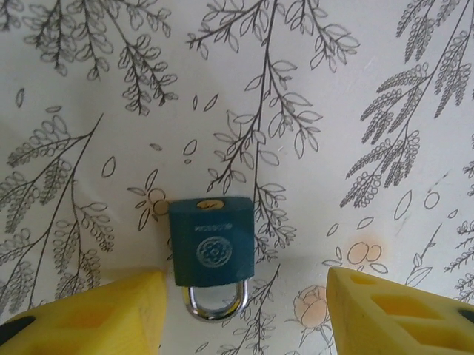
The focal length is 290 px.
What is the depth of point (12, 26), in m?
0.069
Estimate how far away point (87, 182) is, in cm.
8.2
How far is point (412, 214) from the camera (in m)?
0.103
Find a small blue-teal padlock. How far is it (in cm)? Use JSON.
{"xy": [211, 229], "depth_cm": 8.1}
